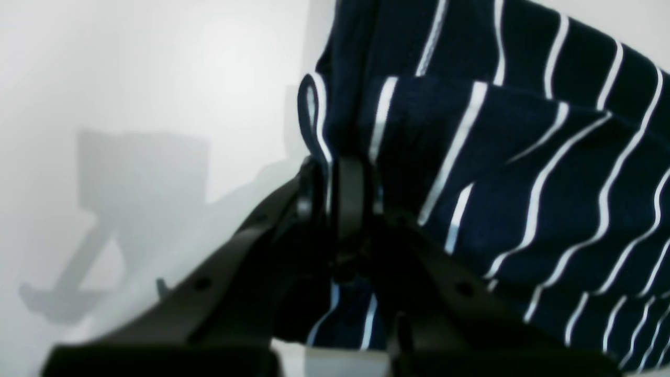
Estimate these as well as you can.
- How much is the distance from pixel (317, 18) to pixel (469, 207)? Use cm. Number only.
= 10.5
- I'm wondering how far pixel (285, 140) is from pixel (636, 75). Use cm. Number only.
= 16.8
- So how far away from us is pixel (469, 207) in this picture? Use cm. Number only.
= 12.8
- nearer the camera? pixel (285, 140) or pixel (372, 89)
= pixel (372, 89)
